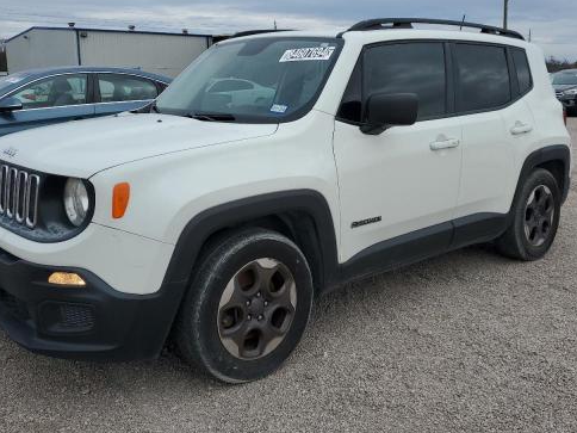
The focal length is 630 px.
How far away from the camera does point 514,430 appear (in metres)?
2.80

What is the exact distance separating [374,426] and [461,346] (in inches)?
39.9

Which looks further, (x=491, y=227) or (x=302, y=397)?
(x=491, y=227)

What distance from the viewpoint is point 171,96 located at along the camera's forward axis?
4122 millimetres

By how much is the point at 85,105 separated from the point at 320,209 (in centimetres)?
515

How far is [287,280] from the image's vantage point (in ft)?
10.4

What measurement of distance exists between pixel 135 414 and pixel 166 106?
194 cm

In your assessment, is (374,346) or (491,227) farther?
(491,227)

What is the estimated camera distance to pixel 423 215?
12.8 feet

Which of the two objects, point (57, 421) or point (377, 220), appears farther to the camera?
point (377, 220)

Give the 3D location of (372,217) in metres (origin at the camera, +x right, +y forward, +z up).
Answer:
(0.47, 3.55, -0.01)

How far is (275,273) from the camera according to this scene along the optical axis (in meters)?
3.14

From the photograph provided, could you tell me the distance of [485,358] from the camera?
11.4ft

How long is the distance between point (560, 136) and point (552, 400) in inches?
107

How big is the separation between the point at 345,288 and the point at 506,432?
6.12 feet

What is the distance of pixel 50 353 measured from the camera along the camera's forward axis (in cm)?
273

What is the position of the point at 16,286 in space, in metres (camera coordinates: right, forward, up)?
(-1.18, 2.73, -0.30)

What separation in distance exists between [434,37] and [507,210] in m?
1.41

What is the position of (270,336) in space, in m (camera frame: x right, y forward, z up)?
(-0.09, 3.17, -0.60)

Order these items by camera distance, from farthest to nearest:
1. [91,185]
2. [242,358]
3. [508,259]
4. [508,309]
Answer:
[508,259] > [508,309] > [242,358] > [91,185]

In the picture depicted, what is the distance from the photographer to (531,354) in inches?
138

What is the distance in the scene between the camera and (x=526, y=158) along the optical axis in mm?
4707

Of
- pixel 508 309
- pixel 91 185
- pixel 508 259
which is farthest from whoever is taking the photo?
pixel 508 259
